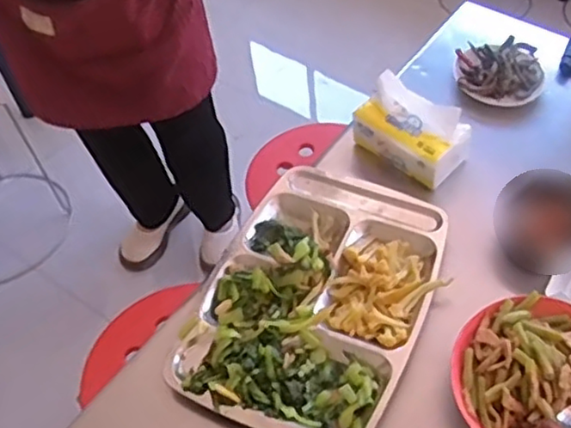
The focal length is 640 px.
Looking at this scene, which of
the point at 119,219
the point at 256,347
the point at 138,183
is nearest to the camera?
the point at 256,347

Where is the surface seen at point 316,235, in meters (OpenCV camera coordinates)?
(0.044, 0.026, 0.834)

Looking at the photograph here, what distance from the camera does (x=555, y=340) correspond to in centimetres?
67.3

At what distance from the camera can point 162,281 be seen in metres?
1.71

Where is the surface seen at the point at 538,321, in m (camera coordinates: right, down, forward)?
(0.286, 0.121, 0.689)

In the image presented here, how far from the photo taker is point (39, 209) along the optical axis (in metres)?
1.81

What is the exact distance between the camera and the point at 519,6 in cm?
236.8

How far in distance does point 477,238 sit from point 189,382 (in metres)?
0.41

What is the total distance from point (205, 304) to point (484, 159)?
446 mm

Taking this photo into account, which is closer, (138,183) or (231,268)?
(231,268)

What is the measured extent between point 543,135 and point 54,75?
2.831 ft

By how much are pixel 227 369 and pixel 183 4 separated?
744 mm

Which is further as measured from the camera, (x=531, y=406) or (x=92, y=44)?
(x=92, y=44)

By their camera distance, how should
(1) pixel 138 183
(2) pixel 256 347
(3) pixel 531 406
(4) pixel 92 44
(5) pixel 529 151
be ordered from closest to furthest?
(3) pixel 531 406
(2) pixel 256 347
(5) pixel 529 151
(4) pixel 92 44
(1) pixel 138 183

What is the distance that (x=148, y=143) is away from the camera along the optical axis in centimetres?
154.0

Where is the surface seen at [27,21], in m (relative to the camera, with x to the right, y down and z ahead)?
(-0.403, -0.315, 1.110)

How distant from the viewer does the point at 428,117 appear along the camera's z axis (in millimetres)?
841

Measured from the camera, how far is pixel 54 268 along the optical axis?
1.72m

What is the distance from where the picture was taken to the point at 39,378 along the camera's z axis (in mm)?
1685

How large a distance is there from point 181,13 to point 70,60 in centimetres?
20.6

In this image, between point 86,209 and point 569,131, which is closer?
point 569,131

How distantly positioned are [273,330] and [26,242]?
1.19m

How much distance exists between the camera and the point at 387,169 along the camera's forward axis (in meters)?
0.91
